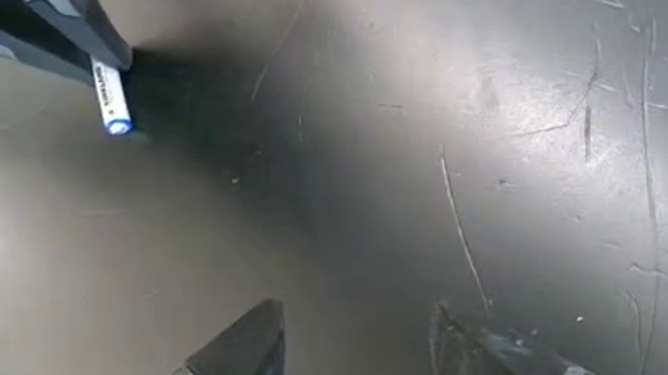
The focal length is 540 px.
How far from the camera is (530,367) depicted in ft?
0.240

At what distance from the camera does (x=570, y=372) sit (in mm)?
72

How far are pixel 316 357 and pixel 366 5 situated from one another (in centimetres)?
12.4

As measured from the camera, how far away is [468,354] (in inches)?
3.27

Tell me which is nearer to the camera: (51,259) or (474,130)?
(474,130)

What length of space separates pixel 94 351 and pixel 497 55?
185 mm

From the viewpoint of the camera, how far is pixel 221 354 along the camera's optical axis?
7.7cm

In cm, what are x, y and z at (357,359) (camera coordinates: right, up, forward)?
(0.7, -5.6, 16.9)

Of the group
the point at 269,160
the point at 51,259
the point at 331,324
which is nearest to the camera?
the point at 331,324

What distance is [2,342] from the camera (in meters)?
0.221

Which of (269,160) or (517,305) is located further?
(269,160)

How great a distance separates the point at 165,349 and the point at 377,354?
8.2cm

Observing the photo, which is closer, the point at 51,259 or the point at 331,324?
the point at 331,324

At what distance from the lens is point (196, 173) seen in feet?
0.675

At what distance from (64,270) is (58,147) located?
0.056m

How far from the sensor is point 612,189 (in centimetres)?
15.7

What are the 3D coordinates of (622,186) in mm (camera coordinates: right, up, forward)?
(81, 0, 156)

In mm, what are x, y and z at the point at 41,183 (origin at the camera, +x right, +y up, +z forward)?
(-132, 2, 232)

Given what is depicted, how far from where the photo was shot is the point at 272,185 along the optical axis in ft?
0.635

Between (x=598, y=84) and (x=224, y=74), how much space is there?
0.130 meters

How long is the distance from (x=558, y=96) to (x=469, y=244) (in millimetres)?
52

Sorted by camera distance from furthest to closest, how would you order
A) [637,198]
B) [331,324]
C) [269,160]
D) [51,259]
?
[51,259], [269,160], [331,324], [637,198]

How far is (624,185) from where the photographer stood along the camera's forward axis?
15.6 centimetres
